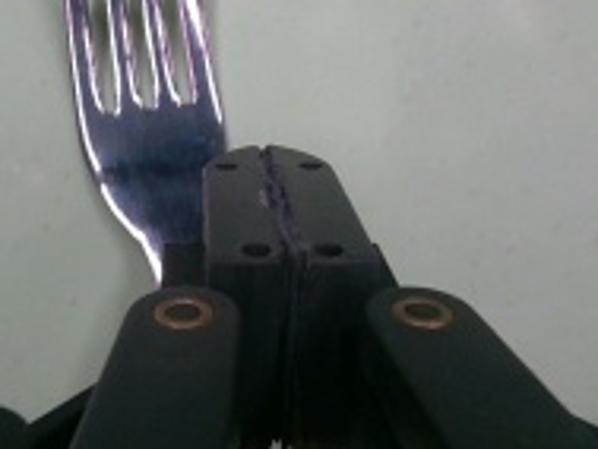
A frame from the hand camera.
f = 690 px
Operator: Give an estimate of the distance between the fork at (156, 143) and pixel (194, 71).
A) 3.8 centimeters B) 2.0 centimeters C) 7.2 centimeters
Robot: B)
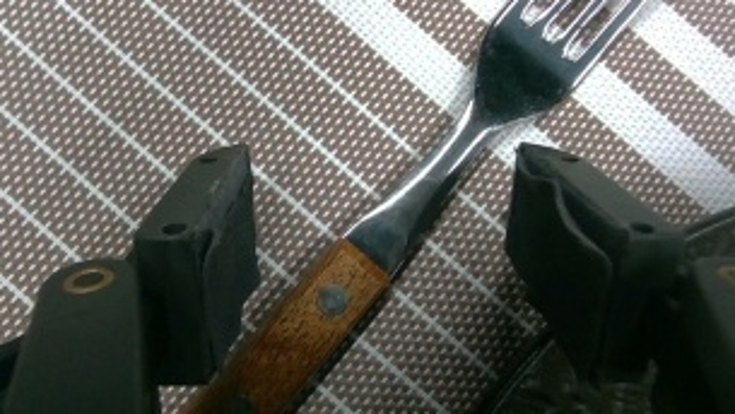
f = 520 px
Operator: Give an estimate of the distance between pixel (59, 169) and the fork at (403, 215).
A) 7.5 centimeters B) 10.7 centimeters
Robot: A)
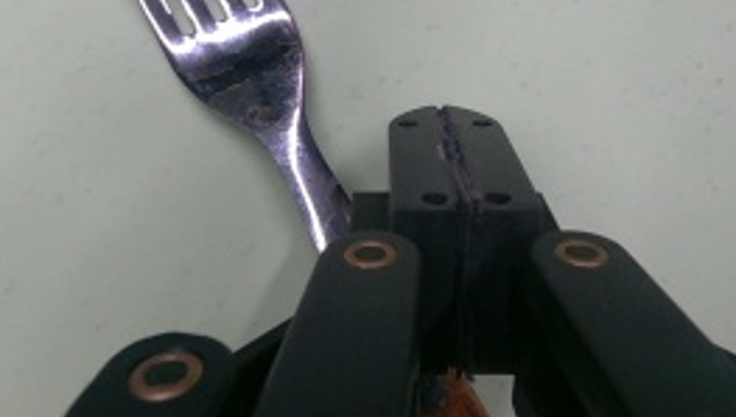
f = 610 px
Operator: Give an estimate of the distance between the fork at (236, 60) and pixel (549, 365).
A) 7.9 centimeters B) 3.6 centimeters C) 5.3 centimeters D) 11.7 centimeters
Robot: A)
